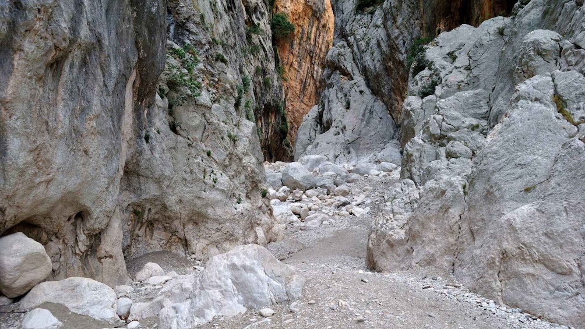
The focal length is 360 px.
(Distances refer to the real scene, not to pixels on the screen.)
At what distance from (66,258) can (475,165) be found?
797cm

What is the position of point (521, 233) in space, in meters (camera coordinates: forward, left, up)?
(5.34, -3.44, -1.03)

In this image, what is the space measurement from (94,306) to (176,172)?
191 inches

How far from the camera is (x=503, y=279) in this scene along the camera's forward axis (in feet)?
17.7

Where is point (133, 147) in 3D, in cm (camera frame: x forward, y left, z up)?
(865, 387, 43)

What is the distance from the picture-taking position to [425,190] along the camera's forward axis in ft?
26.6

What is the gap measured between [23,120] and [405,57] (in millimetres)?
26973

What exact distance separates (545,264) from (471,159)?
12.3ft

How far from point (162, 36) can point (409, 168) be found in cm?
752

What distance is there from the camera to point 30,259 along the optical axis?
528 cm

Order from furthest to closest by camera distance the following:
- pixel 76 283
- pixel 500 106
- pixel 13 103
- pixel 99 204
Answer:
pixel 500 106 > pixel 99 204 > pixel 76 283 > pixel 13 103

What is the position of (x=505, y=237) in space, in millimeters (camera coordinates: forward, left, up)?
(5566, -3337, -1141)

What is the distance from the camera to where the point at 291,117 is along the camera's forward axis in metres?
46.8

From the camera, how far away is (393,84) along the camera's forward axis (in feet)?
97.0

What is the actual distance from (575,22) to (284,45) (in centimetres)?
3792

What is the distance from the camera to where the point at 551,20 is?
29.8 ft

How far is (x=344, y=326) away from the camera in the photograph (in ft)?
14.5

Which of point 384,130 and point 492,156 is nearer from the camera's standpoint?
point 492,156

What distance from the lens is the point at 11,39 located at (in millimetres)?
4688

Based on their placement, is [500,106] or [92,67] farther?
[500,106]

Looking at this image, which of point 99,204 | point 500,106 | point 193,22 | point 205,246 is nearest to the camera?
point 99,204

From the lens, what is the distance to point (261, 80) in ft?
99.6

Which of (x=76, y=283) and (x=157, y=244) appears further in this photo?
(x=157, y=244)
